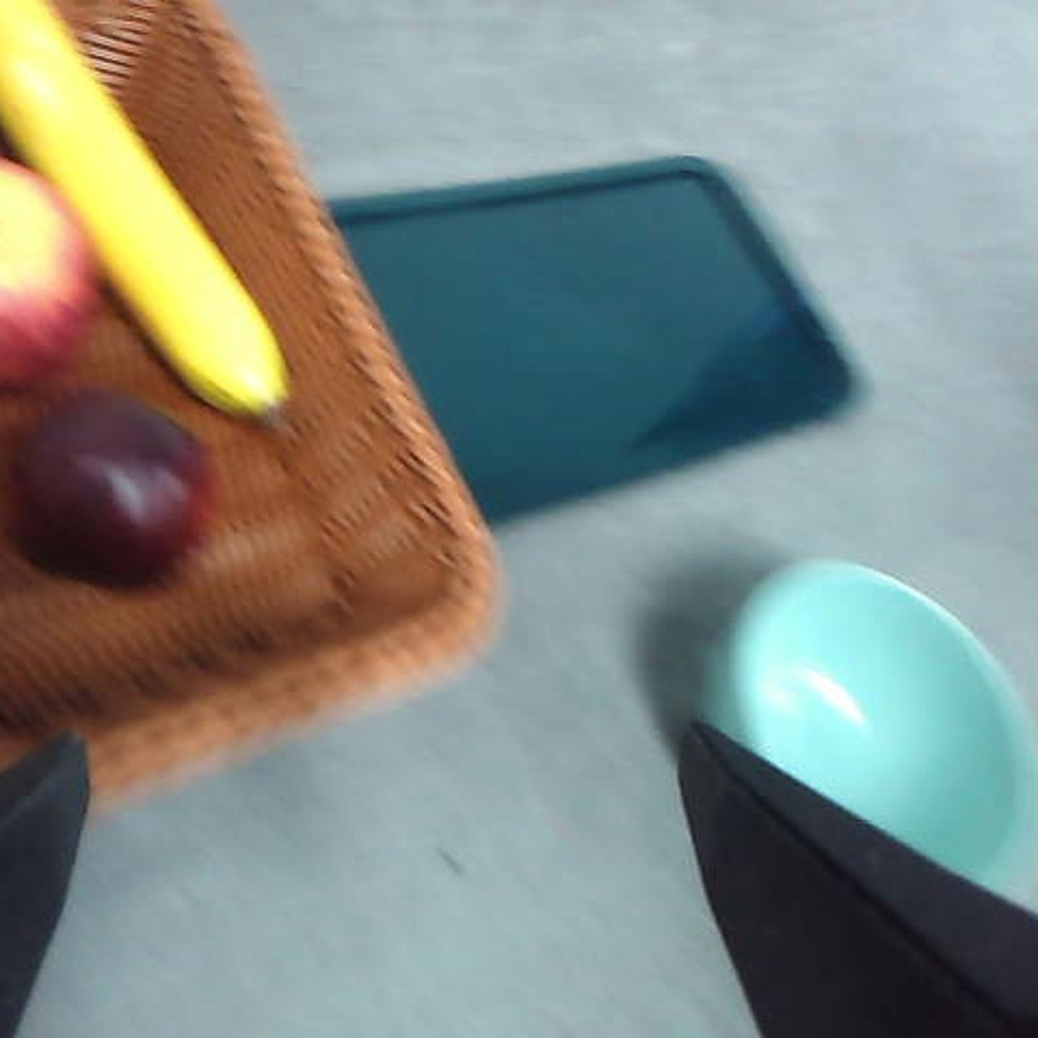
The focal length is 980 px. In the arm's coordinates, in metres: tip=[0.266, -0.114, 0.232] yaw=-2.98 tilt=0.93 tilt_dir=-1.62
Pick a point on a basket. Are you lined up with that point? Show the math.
Basket: pixel (394, 628)
Going straight down, the gripper lands at: (205, 967)
Offset right in the image ~ 0.042 m
Offset up in the image ~ 0.089 m
Image right, in the arm's axes = (cos(yaw), sin(yaw)) = (cos(-2.98), sin(-2.98)) = (-0.987, -0.161)
Image up, in the arm's axes = (-sin(yaw), cos(yaw)) = (0.161, -0.987)
Move = offset right * image right + offset up * image up = 0.042 * (-0.987, -0.161) + 0.089 * (0.161, -0.987) = (-0.027, -0.095) m
Target = tip + move = (0.266, -0.114) + (-0.027, -0.095) = (0.239, -0.209) m
Length of the move = sqrt((-0.027)**2 + (-0.095)**2) = 0.099 m
Lined up (within 0.02 m)? 0.099 >= 0.02, so no
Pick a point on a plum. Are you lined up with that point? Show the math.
Plum: pixel (111, 485)
Going straight down, the gripper lands at: (205, 967)
Offset right in the image ~ -0.047 m
Offset up in the image ~ 0.116 m
Image right, in the arm's axes = (cos(yaw), sin(yaw)) = (cos(-2.98), sin(-2.98)) = (-0.987, -0.161)
Image up, in the arm's axes = (-sin(yaw), cos(yaw)) = (0.161, -0.987)
Move = offset right * image right + offset up * image up = -0.047 * (-0.987, -0.161) + 0.116 * (0.161, -0.987) = (0.065, -0.107) m
Target = tip + move = (0.266, -0.114) + (0.065, -0.107) = (0.331, -0.221) m
Length of the move = sqrt(0.065**2 + (-0.107)**2) = 0.125 m
Lined up (within 0.02 m)? 0.125 >= 0.02, so no
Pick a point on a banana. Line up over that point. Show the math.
Banana: pixel (111, 200)
Going straight down, the gripper lands at: (205, 967)
Offset right in the image ~ -0.062 m
Offset up in the image ~ 0.233 m
Image right, in the arm's axes = (cos(yaw), sin(yaw)) = (cos(-2.98), sin(-2.98)) = (-0.987, -0.161)
Image up, in the arm's axes = (-sin(yaw), cos(yaw)) = (0.161, -0.987)
Move = offset right * image right + offset up * image up = -0.062 * (-0.987, -0.161) + 0.233 * (0.161, -0.987) = (0.099, -0.220) m
Target = tip + move = (0.266, -0.114) + (0.099, -0.220) = (0.365, -0.334) m
Length of the move = sqrt(0.099**2 + (-0.220)**2) = 0.241 m
Lined up already (within 0.02 m)? 0.241 >= 0.02, so no
